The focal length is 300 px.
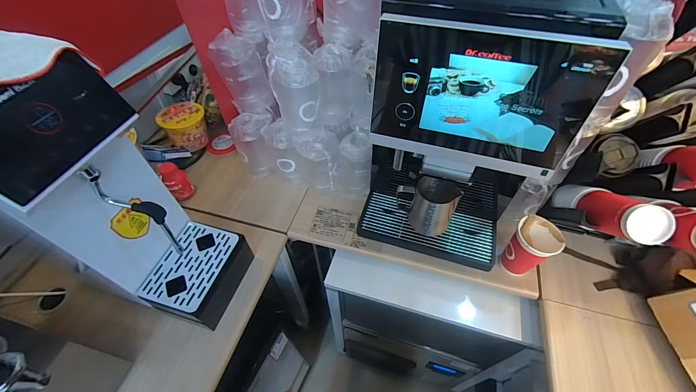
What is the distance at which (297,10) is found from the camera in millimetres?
743

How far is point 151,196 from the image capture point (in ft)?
1.875

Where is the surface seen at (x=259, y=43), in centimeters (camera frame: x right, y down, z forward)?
(-22.9, -39.3, 78.0)

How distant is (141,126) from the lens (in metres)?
0.942

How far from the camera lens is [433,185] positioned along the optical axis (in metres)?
0.647

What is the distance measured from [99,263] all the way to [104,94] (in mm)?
287

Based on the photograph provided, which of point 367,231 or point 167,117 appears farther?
point 167,117

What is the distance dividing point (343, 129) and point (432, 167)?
346 millimetres

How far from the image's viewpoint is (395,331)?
3.670 feet

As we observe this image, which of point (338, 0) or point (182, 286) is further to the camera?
point (338, 0)

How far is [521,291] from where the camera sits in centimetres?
67.4

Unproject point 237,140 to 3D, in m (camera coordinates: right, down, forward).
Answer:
(-0.294, -0.147, 0.805)

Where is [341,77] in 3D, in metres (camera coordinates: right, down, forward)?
(-0.015, -0.288, 0.734)

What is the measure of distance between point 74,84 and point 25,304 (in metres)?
0.636

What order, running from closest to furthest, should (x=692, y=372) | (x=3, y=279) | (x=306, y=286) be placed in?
(x=692, y=372) < (x=3, y=279) < (x=306, y=286)

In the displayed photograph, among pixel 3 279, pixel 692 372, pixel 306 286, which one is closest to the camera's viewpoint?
pixel 692 372

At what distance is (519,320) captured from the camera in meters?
0.681

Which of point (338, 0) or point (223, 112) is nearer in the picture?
point (338, 0)

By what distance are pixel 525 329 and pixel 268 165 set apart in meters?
0.769

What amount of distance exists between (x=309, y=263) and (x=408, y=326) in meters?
0.458

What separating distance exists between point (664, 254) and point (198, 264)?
3.142 feet

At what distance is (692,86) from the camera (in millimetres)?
625

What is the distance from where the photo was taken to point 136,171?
0.521m
